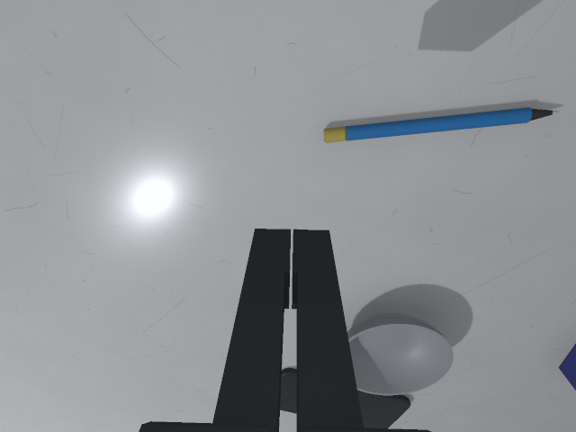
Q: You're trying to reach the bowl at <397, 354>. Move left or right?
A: Right
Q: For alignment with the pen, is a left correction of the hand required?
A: Nope
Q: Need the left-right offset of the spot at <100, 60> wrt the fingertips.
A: 12.2 cm to the left
